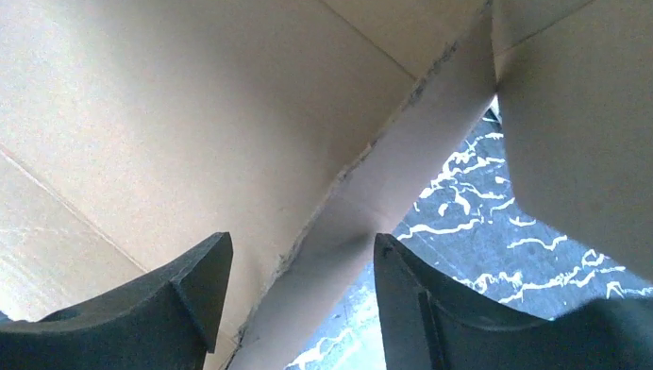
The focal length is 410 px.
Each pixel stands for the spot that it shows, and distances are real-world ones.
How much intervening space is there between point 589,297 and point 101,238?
34.6 cm

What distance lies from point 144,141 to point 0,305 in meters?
0.115

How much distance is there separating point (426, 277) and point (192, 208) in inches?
6.69

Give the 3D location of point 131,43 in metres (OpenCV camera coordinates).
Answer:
(-0.112, -0.081, 0.234)

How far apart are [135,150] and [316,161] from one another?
0.105m

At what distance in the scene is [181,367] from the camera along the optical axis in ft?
0.304

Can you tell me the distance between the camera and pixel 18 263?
0.732 ft

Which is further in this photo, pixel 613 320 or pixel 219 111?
pixel 219 111

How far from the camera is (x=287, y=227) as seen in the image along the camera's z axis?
234mm

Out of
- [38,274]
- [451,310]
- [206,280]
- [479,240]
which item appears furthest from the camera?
[479,240]

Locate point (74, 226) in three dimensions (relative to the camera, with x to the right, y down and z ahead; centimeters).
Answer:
(-14.6, 2.4, 23.3)

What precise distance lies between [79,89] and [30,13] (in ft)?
0.166

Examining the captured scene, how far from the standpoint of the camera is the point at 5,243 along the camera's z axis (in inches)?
8.88

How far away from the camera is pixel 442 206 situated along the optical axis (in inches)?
12.52

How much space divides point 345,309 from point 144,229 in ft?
0.431

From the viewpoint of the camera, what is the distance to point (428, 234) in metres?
0.302

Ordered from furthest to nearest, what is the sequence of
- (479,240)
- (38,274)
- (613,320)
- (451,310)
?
1. (479,240)
2. (38,274)
3. (451,310)
4. (613,320)

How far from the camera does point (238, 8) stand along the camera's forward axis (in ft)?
0.762

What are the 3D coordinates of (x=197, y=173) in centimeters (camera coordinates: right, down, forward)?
(-7.4, -0.7, 23.4)

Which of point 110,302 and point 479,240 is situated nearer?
point 110,302

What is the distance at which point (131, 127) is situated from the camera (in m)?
0.234

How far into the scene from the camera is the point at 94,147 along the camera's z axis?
23.4 cm

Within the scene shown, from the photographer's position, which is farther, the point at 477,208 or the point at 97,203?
the point at 477,208
